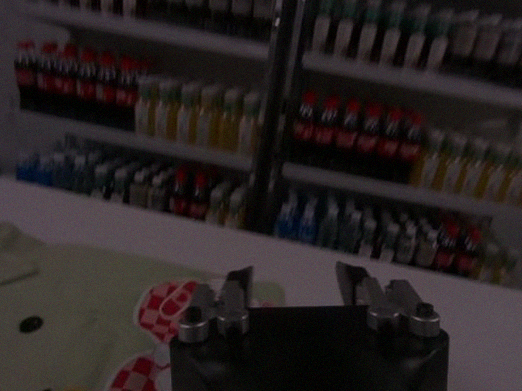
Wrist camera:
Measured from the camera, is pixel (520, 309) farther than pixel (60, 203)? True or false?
False
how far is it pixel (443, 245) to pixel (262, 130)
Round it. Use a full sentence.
Measured point to point, pixel (443, 245) and pixel (262, 130) are 73 cm apart.
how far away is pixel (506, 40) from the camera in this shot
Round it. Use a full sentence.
From the viewpoint of this photo, pixel (506, 40) is 102 cm away.
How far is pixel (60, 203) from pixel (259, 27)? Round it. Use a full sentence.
Measured point to point, pixel (60, 203) and pixel (259, 27) are 89 cm apart.
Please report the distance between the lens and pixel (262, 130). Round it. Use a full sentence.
The camera sees pixel (262, 130) at a depth of 108 cm.
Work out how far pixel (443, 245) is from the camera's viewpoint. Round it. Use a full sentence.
From where the picture was taken, pixel (443, 245) is about 116 cm away.
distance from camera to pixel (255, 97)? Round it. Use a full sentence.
Pixel (255, 97) is at a depth of 119 cm.
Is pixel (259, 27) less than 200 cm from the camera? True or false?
True
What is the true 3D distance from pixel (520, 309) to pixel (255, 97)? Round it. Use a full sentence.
Pixel (520, 309) and pixel (255, 97) sit about 98 cm from each other.
